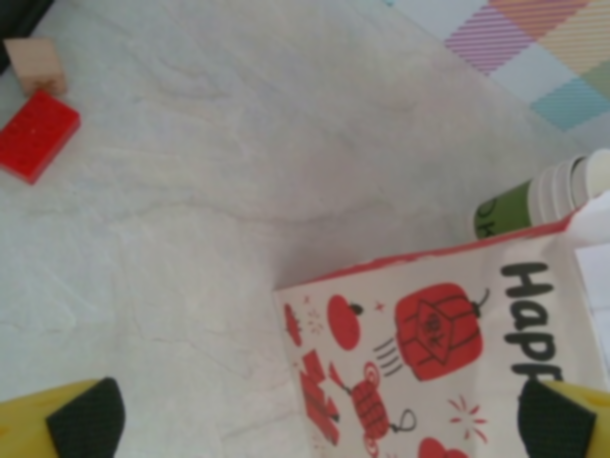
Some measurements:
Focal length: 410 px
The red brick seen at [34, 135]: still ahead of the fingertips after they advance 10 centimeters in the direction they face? Yep
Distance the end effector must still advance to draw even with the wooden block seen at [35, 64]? ~25.6 centimeters
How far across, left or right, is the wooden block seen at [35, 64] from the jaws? Left: 20.7 centimeters
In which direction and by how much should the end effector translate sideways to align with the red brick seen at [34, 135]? Left: 20.8 centimeters
